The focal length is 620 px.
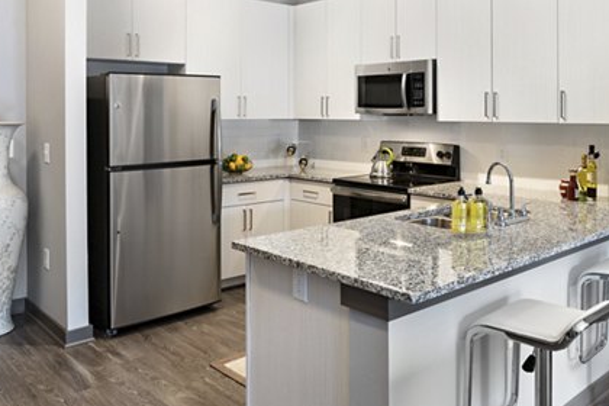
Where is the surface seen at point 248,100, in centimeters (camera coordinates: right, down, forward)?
(-46, -84, 504)

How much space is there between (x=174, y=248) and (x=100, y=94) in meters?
1.09

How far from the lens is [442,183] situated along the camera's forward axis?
4387mm

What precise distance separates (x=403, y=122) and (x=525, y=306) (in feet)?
9.49

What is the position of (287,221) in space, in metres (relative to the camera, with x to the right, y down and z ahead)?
(-0.14, 0.15, 5.11)

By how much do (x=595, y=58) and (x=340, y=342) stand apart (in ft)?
7.55

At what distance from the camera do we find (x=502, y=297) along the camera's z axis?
236 centimetres

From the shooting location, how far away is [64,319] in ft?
12.3

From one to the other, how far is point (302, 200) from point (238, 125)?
37.0 inches

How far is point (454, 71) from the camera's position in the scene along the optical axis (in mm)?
4048

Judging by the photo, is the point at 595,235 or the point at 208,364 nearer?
the point at 595,235

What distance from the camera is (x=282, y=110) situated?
17.3 feet

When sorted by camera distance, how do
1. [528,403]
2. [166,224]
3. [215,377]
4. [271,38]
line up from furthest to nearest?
[271,38] > [166,224] > [215,377] > [528,403]

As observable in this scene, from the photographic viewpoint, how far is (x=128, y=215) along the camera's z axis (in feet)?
12.6

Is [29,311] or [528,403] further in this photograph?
[29,311]

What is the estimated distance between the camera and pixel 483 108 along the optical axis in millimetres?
3911

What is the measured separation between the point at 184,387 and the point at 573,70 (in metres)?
2.72

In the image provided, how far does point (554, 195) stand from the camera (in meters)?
3.93

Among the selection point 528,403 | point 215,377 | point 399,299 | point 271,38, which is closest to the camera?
point 399,299

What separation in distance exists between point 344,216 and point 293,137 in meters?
1.50

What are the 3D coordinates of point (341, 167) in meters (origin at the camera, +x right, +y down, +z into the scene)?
(0.33, -0.31, 5.42)

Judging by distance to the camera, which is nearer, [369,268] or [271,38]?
[369,268]

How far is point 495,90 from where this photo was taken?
3825 mm
